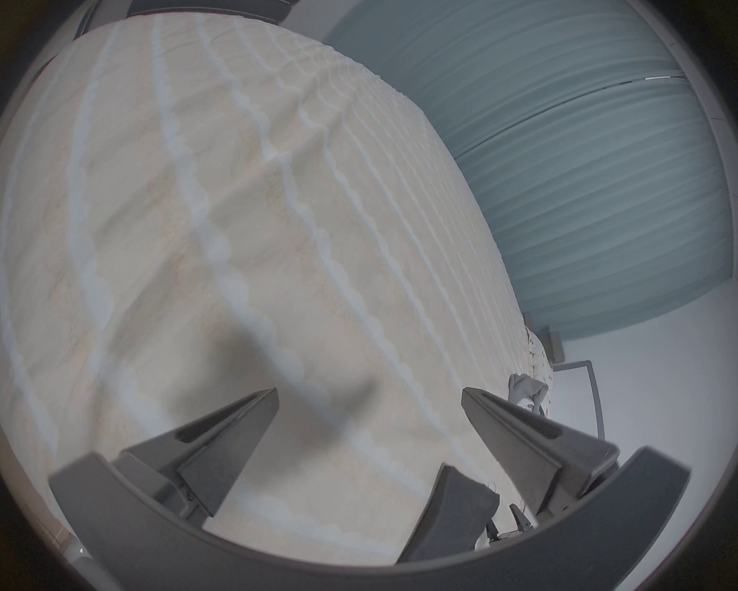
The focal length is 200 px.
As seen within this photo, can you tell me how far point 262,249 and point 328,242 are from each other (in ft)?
0.188

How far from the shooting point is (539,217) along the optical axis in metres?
1.023

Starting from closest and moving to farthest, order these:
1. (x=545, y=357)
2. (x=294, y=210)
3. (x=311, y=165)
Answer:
1. (x=294, y=210)
2. (x=311, y=165)
3. (x=545, y=357)

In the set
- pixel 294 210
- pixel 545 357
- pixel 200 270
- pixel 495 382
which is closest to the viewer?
pixel 200 270

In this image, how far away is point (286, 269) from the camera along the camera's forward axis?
132 mm

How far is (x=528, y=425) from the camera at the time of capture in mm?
47

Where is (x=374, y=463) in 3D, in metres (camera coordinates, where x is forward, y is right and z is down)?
(0.136, 0.006, 0.139)

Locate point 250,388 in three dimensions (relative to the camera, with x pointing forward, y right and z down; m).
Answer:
(0.097, -0.066, 0.052)

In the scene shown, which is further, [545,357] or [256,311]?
[545,357]

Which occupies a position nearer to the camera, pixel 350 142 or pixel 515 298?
pixel 350 142

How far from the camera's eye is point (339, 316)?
0.504ft

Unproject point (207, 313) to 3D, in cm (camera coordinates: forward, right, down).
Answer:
(9.0, -8.7, 1.0)

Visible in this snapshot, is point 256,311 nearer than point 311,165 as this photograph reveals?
Yes

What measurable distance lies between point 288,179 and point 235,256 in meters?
0.083

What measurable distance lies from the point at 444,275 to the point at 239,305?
0.956ft

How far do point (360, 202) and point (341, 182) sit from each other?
0.099 feet

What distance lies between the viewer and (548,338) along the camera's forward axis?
1305mm

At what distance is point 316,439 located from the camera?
4.44 inches

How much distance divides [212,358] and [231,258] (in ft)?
0.189

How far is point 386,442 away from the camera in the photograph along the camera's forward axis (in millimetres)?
150

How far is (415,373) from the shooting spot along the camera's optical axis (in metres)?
0.199

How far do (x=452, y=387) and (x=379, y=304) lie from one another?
16.6cm

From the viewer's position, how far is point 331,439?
120 millimetres
